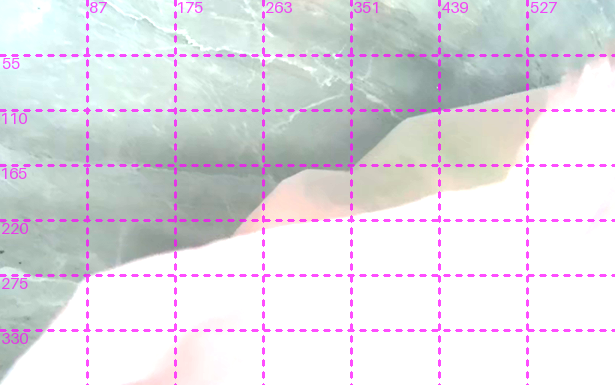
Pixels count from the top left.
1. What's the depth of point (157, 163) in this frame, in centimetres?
About 23.7 centimeters.
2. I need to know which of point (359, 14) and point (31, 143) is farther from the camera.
Point (359, 14).
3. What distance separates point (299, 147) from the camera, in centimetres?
About 27.4 centimeters.
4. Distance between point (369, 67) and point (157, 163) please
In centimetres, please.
About 15.0 centimeters.
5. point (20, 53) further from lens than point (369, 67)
No.
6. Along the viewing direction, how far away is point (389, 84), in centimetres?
About 32.7 centimeters.
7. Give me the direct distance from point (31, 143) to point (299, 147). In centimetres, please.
About 12.7 centimeters.
